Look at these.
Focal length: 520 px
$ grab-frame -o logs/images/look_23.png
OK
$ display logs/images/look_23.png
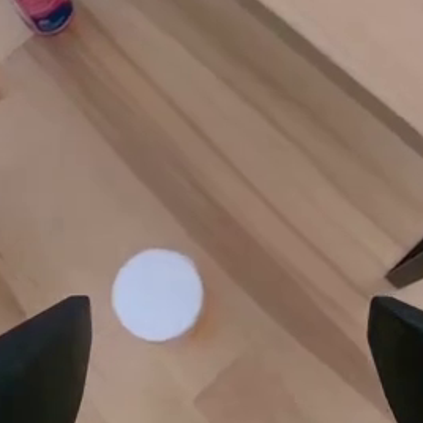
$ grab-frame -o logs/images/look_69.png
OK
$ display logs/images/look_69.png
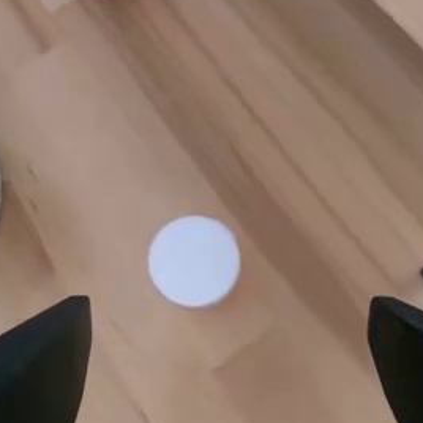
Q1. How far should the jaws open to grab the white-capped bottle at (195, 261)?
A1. ~45 mm

